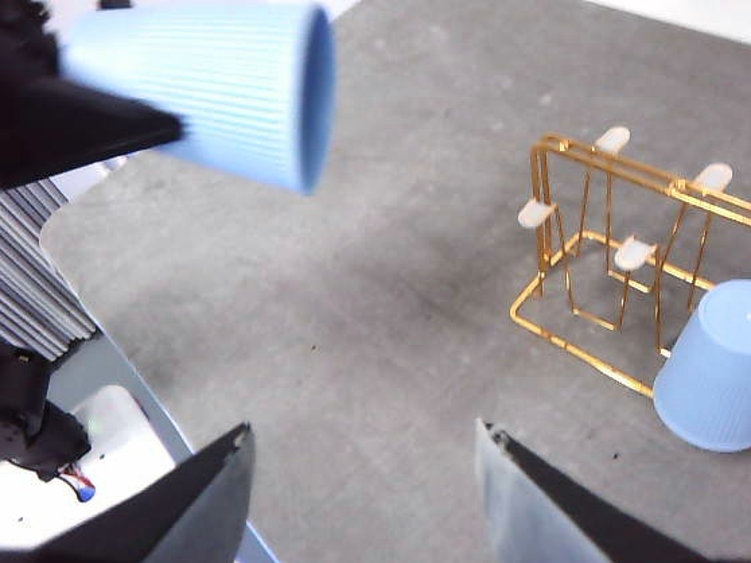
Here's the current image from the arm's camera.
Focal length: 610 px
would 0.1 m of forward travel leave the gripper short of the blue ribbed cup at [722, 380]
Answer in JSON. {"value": true}
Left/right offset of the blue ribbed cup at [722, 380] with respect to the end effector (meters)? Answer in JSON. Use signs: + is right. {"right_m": 0.215}
